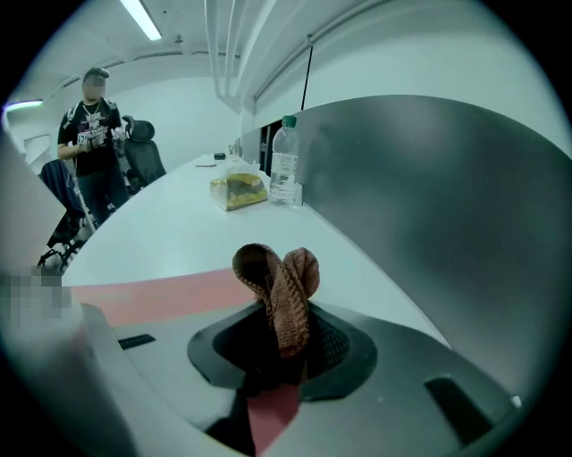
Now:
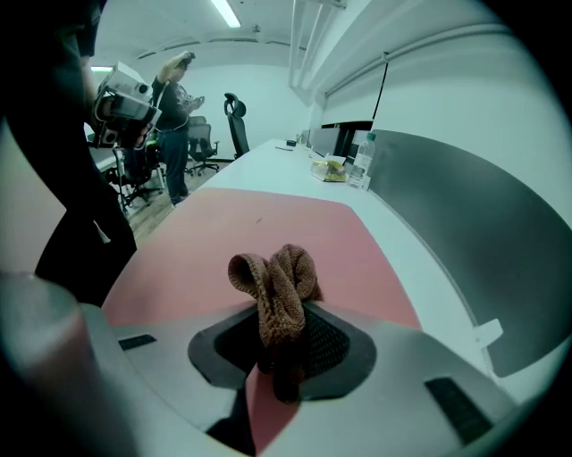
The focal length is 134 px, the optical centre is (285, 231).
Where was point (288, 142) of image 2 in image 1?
[215, 156]
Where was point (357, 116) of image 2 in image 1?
[285, 112]
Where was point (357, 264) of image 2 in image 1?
out of view
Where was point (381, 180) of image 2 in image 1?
[316, 187]
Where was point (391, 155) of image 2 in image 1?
[325, 144]
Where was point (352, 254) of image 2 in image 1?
out of view
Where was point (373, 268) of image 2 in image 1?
out of view
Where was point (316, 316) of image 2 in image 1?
on the gripper
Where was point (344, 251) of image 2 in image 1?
out of view
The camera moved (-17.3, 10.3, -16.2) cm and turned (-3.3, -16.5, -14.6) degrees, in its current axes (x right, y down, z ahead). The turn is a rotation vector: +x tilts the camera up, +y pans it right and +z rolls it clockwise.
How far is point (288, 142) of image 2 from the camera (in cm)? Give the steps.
In image 1: (215, 156)
Lens distortion: too large to triangulate
Estimated depth ~ 149.3 cm
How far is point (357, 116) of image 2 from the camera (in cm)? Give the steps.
In image 1: (285, 112)
Lens distortion: too large to triangulate
Estimated depth ~ 98.0 cm
